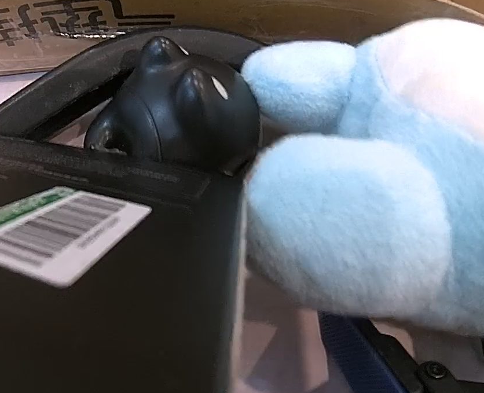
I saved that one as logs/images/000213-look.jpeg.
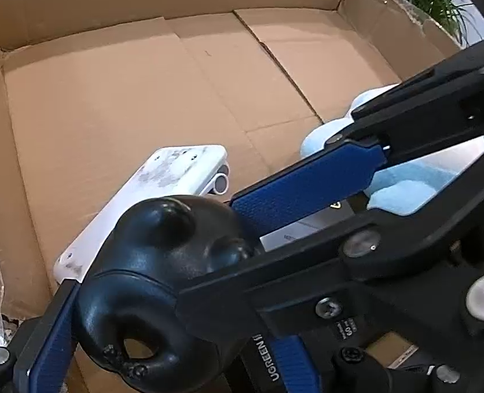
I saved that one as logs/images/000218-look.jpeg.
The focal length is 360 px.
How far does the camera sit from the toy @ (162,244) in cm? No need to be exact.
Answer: 9 centimeters
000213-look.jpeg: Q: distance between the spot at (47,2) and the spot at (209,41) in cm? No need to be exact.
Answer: 6 centimeters
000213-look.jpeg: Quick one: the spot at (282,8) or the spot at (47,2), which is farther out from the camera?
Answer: the spot at (282,8)
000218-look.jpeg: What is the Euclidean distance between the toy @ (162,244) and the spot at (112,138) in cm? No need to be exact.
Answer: 17 centimeters
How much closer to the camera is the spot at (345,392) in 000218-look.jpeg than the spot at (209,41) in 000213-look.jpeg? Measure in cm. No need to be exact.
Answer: 5 centimeters
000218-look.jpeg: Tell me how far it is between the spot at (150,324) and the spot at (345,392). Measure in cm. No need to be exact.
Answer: 5 centimeters
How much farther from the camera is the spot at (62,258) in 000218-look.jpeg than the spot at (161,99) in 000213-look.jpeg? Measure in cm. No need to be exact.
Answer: 7 centimeters
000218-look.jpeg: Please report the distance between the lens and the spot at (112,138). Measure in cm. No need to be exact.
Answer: 23 centimeters
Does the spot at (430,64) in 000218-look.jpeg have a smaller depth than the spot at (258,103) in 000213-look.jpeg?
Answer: no
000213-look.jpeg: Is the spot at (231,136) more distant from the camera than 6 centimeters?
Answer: yes
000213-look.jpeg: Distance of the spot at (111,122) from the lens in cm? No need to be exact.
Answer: 11 centimeters
